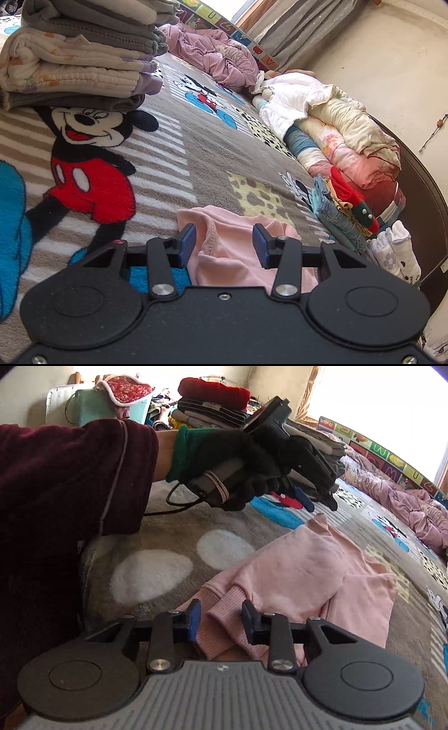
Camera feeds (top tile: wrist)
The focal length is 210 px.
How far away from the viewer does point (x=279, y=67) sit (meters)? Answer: ~1.639 m
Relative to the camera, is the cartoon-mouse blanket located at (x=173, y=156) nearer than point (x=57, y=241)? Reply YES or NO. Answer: NO
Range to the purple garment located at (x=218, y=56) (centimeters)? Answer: ~116.9 cm
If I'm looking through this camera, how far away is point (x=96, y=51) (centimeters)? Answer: ~17.9 cm
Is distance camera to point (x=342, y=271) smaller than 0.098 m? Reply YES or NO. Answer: YES
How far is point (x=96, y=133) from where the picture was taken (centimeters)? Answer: ~20.7 cm
